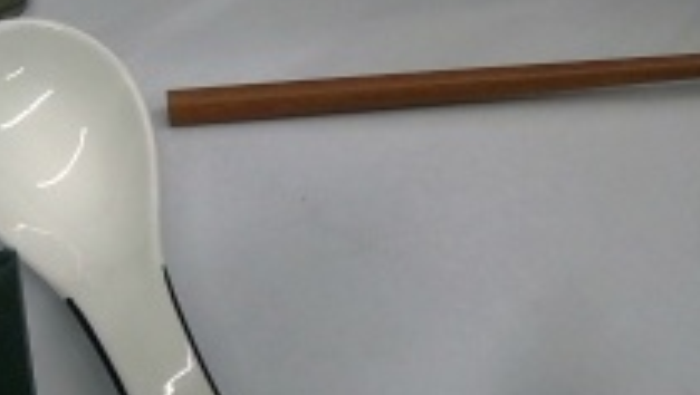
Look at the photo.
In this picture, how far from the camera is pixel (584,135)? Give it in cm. 19.4 centimeters.
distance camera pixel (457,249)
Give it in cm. 16.3 centimeters.
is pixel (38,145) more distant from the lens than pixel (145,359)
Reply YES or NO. YES.
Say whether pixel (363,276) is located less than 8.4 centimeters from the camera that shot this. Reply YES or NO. NO.
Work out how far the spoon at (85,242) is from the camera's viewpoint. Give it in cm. 13.8 centimeters.
